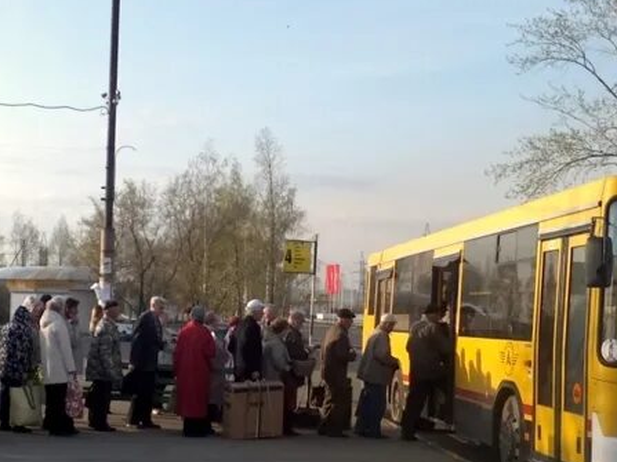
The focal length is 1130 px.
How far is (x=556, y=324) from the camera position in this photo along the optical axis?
1118 cm

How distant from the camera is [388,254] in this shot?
68.3 feet

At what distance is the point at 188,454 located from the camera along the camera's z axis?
13.6m

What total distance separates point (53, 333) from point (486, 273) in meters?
5.66

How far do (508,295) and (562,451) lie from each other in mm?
2758

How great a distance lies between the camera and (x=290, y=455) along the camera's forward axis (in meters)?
13.9

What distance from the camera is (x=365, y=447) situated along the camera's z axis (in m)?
15.2

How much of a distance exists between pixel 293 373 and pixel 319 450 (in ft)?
7.00

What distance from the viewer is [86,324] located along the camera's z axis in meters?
28.1

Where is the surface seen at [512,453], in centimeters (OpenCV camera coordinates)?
(222, 242, 1250)

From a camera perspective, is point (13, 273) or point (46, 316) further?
point (13, 273)

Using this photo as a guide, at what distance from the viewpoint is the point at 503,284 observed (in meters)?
13.5

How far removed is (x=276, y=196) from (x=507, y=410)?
3705cm

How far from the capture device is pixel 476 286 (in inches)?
583

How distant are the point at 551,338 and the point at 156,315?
6.55 m

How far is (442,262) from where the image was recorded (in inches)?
658

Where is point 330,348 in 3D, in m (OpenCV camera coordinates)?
(0.32, 1.69, 16.39)

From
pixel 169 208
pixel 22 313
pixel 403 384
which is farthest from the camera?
pixel 169 208

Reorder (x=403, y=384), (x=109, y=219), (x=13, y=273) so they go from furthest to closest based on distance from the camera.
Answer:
(x=13, y=273) > (x=109, y=219) > (x=403, y=384)

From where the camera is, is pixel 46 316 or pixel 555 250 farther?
pixel 46 316

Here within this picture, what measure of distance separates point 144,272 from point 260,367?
112ft

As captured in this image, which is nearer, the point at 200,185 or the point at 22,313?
the point at 22,313

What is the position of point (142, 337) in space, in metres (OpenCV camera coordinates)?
(-2.34, 1.51, 15.92)
